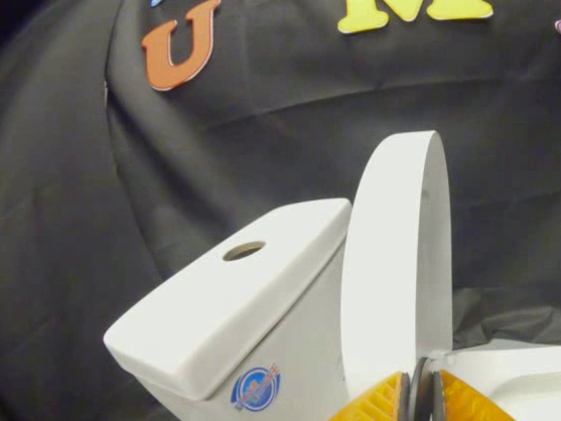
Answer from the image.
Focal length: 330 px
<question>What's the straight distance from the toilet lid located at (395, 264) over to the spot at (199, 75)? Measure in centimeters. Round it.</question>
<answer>Somewhere around 106 centimeters.</answer>
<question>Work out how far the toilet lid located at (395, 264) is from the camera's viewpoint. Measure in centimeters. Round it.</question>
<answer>About 13 centimeters.</answer>
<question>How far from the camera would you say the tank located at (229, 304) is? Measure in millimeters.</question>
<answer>245 millimeters or so.</answer>
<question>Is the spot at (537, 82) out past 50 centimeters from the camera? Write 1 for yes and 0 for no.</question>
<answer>1</answer>
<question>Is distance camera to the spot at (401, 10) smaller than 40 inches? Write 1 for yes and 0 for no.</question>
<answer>1</answer>
